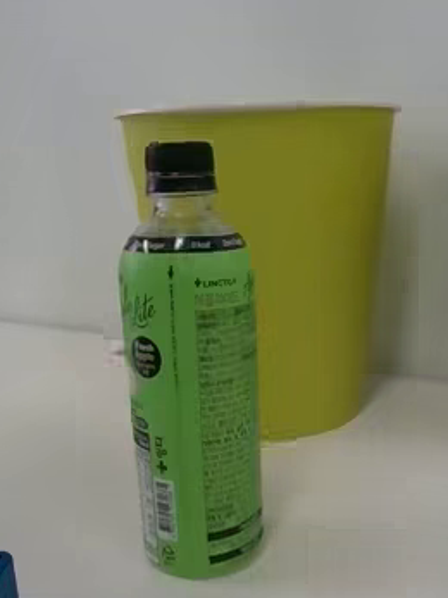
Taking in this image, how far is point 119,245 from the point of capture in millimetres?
759

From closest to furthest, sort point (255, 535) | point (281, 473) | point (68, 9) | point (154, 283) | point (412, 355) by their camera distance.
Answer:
point (154, 283) → point (255, 535) → point (281, 473) → point (412, 355) → point (68, 9)

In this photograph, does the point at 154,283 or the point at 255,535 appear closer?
the point at 154,283

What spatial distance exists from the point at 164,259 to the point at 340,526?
0.185 metres

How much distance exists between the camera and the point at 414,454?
452 millimetres

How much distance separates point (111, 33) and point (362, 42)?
0.870 ft

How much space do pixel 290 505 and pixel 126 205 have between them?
437 millimetres

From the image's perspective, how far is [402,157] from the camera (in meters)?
0.571

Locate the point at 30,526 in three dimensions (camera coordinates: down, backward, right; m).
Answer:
(0.132, -0.387, -0.112)

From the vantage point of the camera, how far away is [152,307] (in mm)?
296

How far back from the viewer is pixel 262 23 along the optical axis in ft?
1.998

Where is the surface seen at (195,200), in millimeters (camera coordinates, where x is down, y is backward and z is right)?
(-42, -302, -12)

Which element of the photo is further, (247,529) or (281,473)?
(281,473)

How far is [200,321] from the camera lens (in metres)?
0.295

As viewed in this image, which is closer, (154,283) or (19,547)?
(154,283)

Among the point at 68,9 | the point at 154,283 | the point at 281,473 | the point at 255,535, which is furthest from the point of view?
the point at 68,9

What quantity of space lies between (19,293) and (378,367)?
0.466 m

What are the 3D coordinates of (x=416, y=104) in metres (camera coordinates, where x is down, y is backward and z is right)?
(-0.157, -0.555, 0.156)

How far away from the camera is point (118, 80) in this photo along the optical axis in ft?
2.324

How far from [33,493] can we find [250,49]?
0.420 metres

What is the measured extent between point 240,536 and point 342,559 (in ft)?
0.187

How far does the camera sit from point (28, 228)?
826 mm

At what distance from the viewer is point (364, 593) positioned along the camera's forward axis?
12.08 inches
